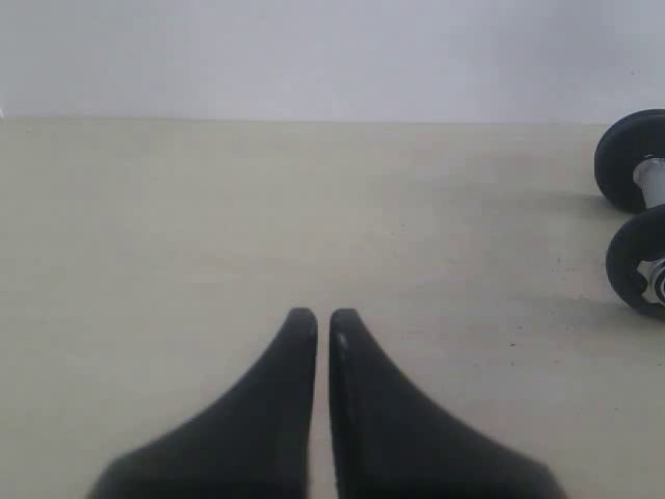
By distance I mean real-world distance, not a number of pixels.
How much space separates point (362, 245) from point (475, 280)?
10.0 cm

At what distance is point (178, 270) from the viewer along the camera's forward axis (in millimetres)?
425

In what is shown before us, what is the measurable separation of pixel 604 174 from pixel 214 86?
466 mm

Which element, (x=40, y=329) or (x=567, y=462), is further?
(x=40, y=329)

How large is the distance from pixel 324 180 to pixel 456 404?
0.296m

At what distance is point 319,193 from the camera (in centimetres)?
52.6

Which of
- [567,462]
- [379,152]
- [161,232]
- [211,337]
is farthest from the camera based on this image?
[379,152]

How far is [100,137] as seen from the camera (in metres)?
0.642

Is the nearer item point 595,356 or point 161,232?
point 595,356

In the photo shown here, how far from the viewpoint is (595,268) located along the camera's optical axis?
0.425 metres

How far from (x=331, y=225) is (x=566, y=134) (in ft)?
1.160

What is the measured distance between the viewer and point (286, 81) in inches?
25.87

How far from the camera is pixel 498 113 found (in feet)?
2.182

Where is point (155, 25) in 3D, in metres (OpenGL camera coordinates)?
(-0.213, 0.244, -0.626)

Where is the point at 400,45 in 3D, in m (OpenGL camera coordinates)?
(0.084, 0.218, -0.619)

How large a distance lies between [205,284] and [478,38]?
0.431 meters

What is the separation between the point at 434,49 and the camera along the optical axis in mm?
618

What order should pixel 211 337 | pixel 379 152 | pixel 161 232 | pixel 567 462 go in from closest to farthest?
1. pixel 567 462
2. pixel 211 337
3. pixel 161 232
4. pixel 379 152

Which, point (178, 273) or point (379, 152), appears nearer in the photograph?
point (178, 273)

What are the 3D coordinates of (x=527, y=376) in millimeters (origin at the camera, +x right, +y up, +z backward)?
(127, -97, -334)

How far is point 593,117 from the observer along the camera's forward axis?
26.14 inches

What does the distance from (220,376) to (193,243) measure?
155 millimetres

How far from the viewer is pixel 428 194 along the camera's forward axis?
52.3cm
